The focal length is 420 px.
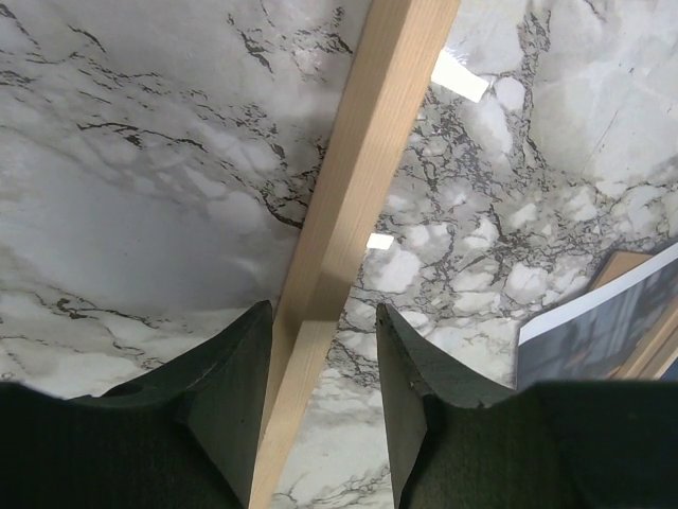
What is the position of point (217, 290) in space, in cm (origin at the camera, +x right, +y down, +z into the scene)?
(-4.4, 1.1, 14.5)

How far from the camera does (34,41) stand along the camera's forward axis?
9.2 cm

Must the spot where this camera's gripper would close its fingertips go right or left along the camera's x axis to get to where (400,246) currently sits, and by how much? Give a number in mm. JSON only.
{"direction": "right", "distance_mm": 31}

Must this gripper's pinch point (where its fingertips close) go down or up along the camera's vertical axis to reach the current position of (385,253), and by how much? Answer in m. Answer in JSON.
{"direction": "up", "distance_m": 0.021}

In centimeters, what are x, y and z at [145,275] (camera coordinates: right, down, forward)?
(-6.3, 0.5, 13.1)

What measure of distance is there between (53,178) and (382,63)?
0.304ft

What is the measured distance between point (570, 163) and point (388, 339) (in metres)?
0.137

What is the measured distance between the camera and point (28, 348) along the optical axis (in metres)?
0.127

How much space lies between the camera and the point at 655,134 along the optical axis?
0.672ft

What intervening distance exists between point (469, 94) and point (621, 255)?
0.165 meters

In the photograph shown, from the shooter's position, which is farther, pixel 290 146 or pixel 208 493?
pixel 290 146

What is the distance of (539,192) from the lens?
19.1 cm

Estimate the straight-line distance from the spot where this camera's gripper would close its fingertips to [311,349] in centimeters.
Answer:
1.4

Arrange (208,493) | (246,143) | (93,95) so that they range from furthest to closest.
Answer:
(246,143) > (93,95) > (208,493)

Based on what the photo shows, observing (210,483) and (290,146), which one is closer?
(210,483)

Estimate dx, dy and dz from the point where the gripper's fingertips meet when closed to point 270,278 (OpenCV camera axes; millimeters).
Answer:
(-20, -12, 3)

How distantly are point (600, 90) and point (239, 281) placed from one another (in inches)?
6.60

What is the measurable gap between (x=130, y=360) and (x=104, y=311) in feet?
0.076

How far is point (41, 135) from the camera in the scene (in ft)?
0.332

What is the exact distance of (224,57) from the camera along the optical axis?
109mm

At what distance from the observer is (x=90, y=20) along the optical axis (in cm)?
9.4

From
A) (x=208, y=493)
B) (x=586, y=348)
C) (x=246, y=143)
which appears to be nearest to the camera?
(x=208, y=493)

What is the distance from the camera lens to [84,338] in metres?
0.133

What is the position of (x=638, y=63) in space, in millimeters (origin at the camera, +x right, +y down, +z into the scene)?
(126, -83, 174)

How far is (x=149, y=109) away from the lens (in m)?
0.108

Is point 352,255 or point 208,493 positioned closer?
point 208,493

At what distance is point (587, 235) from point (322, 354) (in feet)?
0.545
